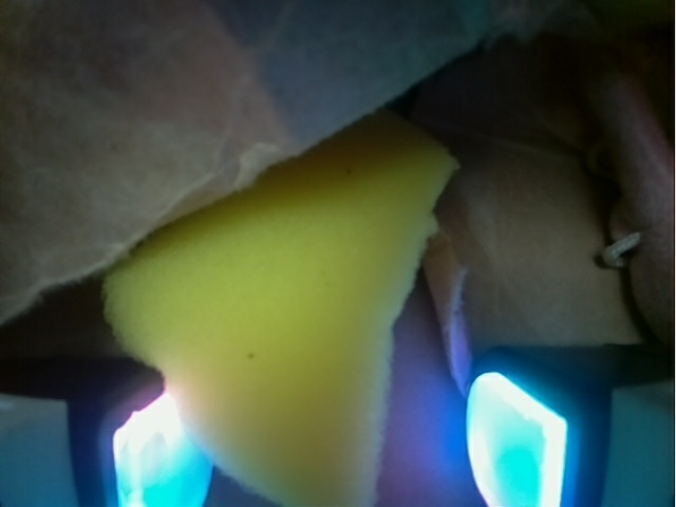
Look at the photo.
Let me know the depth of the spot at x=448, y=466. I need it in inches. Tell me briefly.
Looks like 2.4 in.
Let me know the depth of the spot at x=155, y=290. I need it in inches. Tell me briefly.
Maybe 2.6 in.
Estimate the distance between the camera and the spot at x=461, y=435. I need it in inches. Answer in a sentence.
Its depth is about 2.5 in.
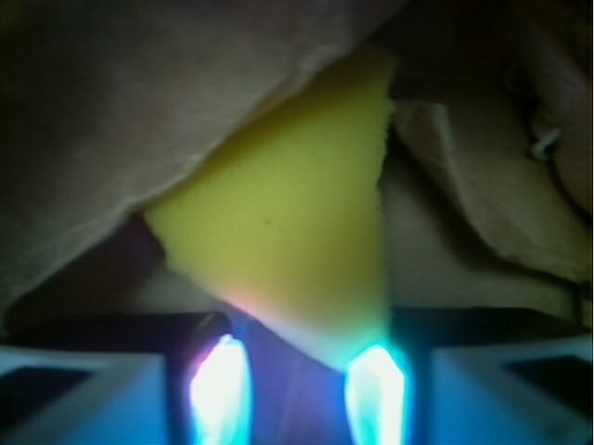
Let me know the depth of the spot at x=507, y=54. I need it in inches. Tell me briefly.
Looks like 2.7 in.
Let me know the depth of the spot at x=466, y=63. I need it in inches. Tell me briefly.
Maybe 3.0 in.
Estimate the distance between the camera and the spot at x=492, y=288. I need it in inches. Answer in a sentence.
Its depth is about 2.6 in.
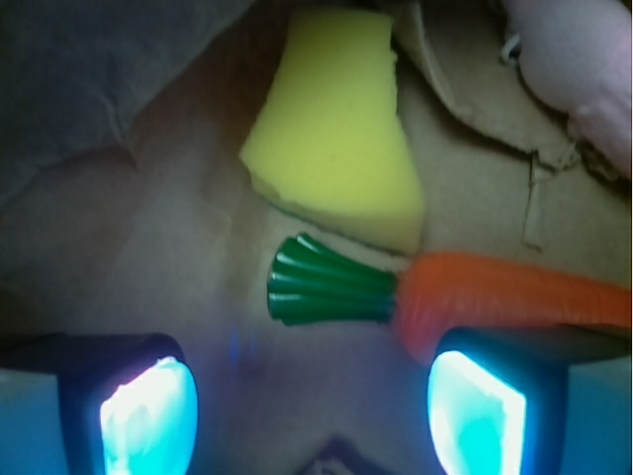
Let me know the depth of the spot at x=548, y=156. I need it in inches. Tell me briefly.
Looks like 3.4 in.
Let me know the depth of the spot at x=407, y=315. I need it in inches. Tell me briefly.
Maybe 2.9 in.
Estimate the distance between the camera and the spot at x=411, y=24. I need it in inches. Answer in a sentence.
Its depth is about 3.1 in.
